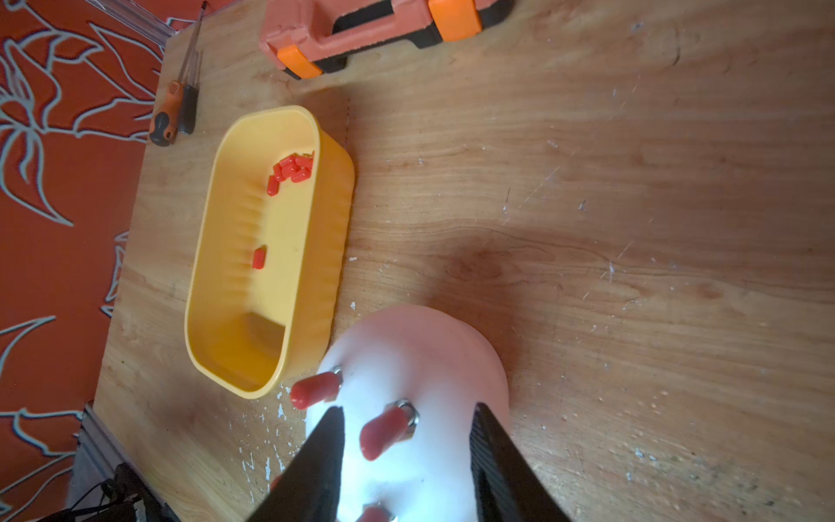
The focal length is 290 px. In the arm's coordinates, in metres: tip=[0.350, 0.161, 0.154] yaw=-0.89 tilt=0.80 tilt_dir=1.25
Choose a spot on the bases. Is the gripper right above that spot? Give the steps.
Bases: at (410, 413)
Spot straight below the gripper: (459, 389)
Gap right in the image ≈ -0.016 m
Gap up in the image ≈ -0.007 m
Image right, in the arm's axes = (cos(yaw), sin(yaw)) = (cos(-0.89), sin(-0.89)) = (0.629, -0.777)
Image up, in the arm's axes = (-sin(yaw), cos(yaw)) = (0.777, 0.629)
Move = gap right · image right + gap up · image up = -0.016 · (0.629, -0.777) + (-0.007) · (0.777, 0.629) = (-0.016, 0.008) m
Goal = tip + move = (0.350, 0.161) + (-0.016, 0.008) = (0.334, 0.169) m
Length of the move = √((-0.016)² + 0.008²) = 0.018 m
Lined up (within 0.02 m)? 0.018 < 0.02, so yes
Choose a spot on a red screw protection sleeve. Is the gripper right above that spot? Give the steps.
Red screw protection sleeve: at (384, 432)
Spot straight below the gripper: (459, 389)
Gap right in the image ≈ -0.017 m
Gap up in the image ≈ -0.010 m
Image right, in the arm's axes = (cos(yaw), sin(yaw)) = (cos(-0.89), sin(-0.89)) = (0.629, -0.777)
Image up, in the arm's axes = (-sin(yaw), cos(yaw)) = (0.777, 0.629)
Move = gap right · image right + gap up · image up = -0.017 · (0.629, -0.777) + (-0.010) · (0.777, 0.629) = (-0.018, 0.007) m
Goal = tip + move = (0.350, 0.161) + (-0.018, 0.007) = (0.332, 0.168) m
Length of the move = √((-0.018)² + 0.007²) = 0.019 m
Lined up (within 0.02 m)? 0.019 < 0.02, so yes
